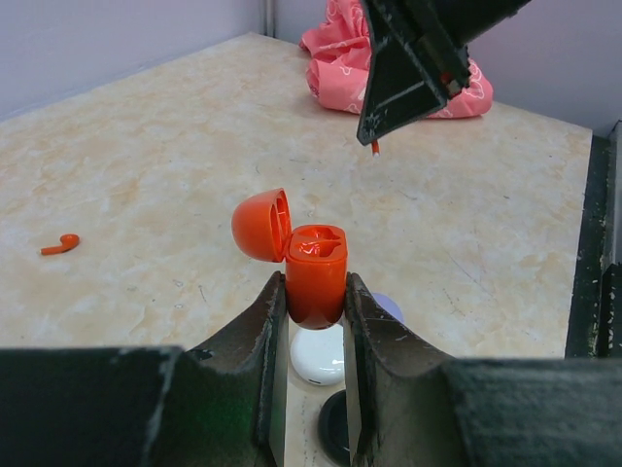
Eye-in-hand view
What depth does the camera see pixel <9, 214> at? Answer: 38.1 cm
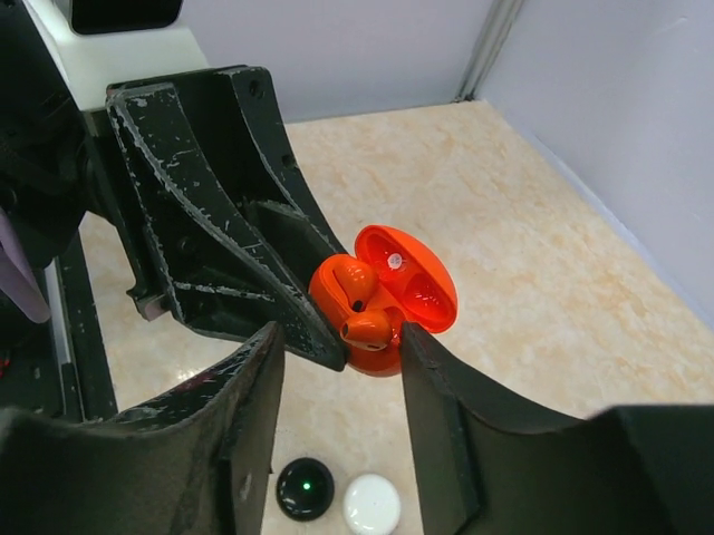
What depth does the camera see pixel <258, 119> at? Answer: 18.0 cm
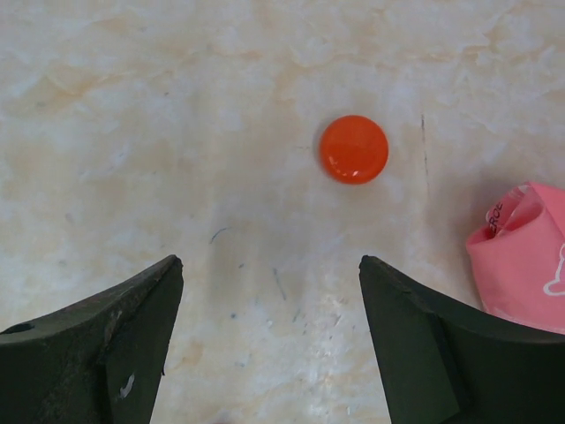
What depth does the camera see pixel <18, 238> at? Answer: 23.3 cm
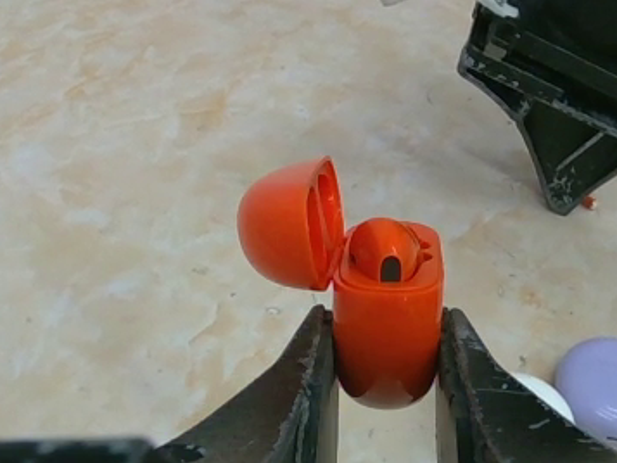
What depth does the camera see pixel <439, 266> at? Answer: 12.2 cm
